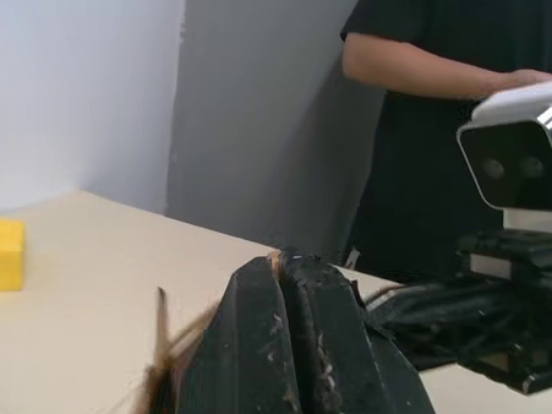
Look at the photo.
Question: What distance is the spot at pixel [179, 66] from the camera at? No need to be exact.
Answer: 1.01 m

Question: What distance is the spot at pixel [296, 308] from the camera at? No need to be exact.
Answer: 0.07 m

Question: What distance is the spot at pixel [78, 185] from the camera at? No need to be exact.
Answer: 0.83 m

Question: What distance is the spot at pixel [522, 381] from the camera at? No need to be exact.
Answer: 0.17 m

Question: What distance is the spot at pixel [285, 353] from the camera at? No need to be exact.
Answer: 0.06 m

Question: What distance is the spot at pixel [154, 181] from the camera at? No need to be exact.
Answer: 1.03 m

